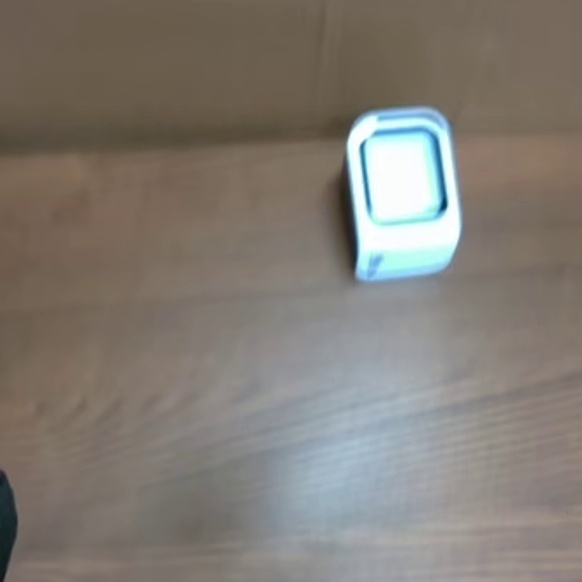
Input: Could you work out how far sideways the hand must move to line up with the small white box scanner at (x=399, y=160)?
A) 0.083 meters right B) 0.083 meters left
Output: A) 0.083 meters right
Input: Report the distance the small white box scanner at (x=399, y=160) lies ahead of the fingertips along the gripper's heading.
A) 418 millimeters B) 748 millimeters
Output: A) 418 millimeters
